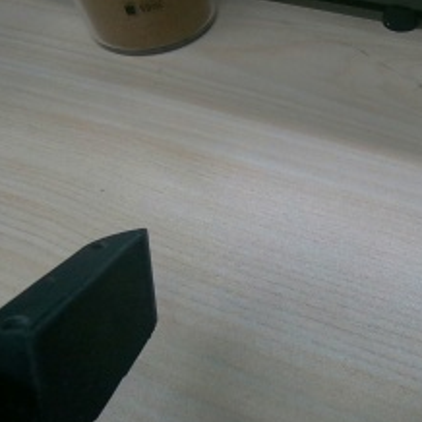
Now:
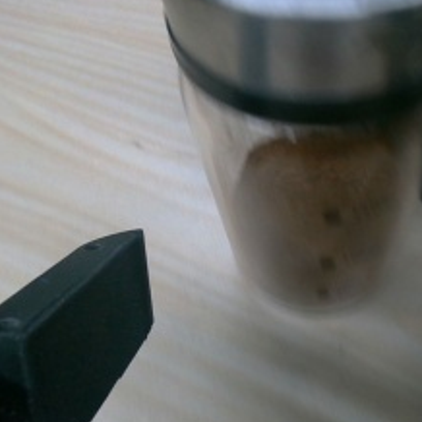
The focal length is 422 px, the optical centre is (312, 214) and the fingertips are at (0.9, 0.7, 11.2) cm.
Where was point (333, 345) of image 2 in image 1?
[154, 68]
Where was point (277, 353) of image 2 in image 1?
[104, 74]
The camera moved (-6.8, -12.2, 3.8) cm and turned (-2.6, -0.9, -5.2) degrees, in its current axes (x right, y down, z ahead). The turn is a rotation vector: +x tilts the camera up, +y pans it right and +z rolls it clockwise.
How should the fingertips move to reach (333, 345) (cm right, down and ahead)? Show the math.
Match in image 1: (154, 68)
Lens distortion: small
With the camera's turn undone = (154, 68) rotated by (2.6, 0.9, 5.2) degrees = (174, 33)
Disparity in y = 33 - 345 = -312 px
Pixels from centre = 33 - 214 = -181 px
Depth = (focal length * move down - pixels from centre * move ahead) / disparity = (422 * (-12.2) - (-181) * 3.8) / (-312) = (-5148.4 - (-687.8)) / (-312) = -4460.6 / (-312) = 14.3 cm
Right of the camera = (x - centre x) * depth / focal length = (333 - 312) * 14.3 / 422 = 0.7 cm
Down from the camera = (y - centre y) * depth / focal length = (345 - 214) * 14.3 / 422 = 4.4 cm
From the fingertips = (right, down, depth) - fingertips = (0.7, 4.4, 14.3) - (0.9, 0.7, 11.2) = (-0.2, 3.7, 3.1) cm
If I closed now, would that point be between the fingertips? no
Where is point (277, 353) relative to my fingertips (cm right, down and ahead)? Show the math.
Match in image 1: (104, 74)
Lens distortion: small
With the camera's turn undone = (104, 74) rotated by (2.6, 0.9, 5.2) degrees = (123, 35)
Disparity in y = 35 - 353 = -318 px
Pixels from centre = 35 - 214 = -179 px
Depth = (focal length * move down - pixels from centre * move ahead) / disparity = (422 * (-12.2) - (-179) * 3.8) / (-318) = (-5148.4 - (-680.2)) / (-318) = -4468.2 / (-318) = 14.1 cm
Right of the camera = (x - centre x) * depth / focal length = (277 - 312) * 14.1 / 422 = -1.2 cm
Down from the camera = (y - centre y) * depth / focal length = (353 - 214) * 14.1 / 422 = 4.6 cm
From the fingertips = (right, down, depth) - fingertips = (-1.2, 4.6, 14.1) - (0.9, 0.7, 11.2) = (-2.1, 3.9, 2.9) cm
If I closed now, would that point be between the fingertips? no
